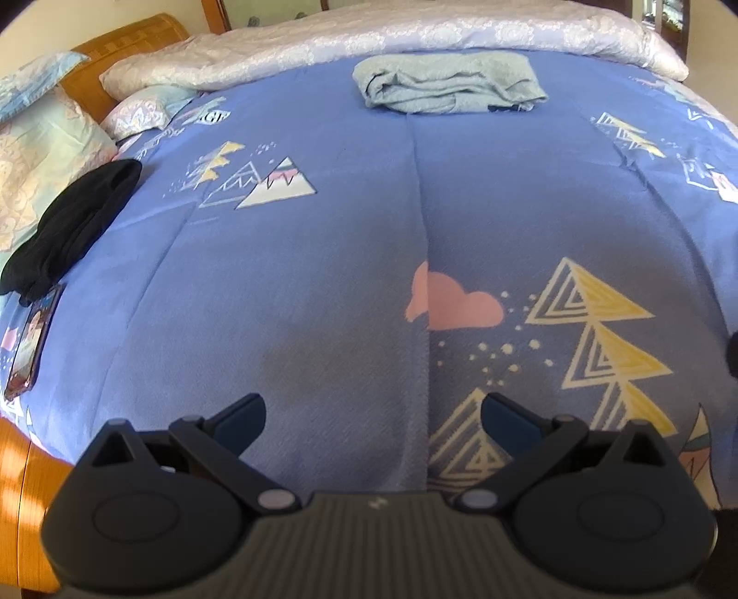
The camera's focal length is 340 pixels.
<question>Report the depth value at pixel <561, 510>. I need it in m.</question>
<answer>0.051 metres</answer>
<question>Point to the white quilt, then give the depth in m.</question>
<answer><415, 32>, 0.597 metres</answer>
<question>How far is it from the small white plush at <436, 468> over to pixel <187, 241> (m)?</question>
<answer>no small white plush visible</answer>
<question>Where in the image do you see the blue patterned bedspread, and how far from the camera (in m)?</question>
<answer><323, 258>, 0.237 metres</answer>
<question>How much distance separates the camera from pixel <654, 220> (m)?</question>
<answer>0.213 metres</answer>
